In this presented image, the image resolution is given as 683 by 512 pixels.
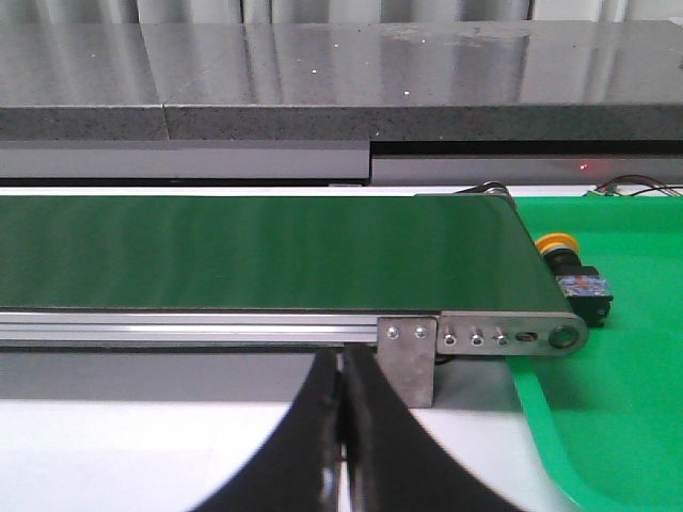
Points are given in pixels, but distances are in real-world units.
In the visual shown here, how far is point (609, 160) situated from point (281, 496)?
62.1cm

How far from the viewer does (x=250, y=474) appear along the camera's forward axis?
0.069 meters

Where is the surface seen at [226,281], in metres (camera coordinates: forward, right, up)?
(0.320, -0.068, -0.023)

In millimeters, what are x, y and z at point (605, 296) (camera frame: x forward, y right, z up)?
(365, 184, -36)

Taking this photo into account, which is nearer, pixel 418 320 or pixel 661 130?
pixel 418 320

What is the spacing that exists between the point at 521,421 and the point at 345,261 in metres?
0.142

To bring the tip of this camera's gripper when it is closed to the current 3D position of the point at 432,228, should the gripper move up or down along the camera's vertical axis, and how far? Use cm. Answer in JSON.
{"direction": "up", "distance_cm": 4.2}

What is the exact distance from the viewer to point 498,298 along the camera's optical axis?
0.301 m

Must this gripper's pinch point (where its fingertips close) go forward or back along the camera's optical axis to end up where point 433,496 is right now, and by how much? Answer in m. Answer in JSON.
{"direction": "back", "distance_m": 0.054}

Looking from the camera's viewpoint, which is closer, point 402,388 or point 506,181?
point 402,388

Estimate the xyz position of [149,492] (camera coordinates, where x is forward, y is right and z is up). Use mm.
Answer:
(277, -98, -130)

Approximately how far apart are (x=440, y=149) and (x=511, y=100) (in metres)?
0.090

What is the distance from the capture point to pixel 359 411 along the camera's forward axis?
0.085 meters

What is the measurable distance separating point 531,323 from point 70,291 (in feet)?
0.865

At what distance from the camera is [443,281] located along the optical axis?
1.040 feet

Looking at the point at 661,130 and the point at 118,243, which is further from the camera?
the point at 661,130

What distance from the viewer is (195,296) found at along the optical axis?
0.307 m

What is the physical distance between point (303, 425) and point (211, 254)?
278 mm

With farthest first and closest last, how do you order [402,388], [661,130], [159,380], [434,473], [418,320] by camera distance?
[661,130]
[159,380]
[402,388]
[418,320]
[434,473]

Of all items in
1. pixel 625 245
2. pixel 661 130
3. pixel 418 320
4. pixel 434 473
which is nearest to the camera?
pixel 434 473

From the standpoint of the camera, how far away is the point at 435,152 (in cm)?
60.1

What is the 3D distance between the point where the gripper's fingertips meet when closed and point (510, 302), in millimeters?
203

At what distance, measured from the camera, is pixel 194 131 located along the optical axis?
1.881ft

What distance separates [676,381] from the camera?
0.332 metres

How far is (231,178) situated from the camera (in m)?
0.618

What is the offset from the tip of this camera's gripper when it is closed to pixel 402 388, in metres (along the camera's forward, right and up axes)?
(0.199, 0.036, -0.055)

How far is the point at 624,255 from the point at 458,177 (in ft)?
0.660
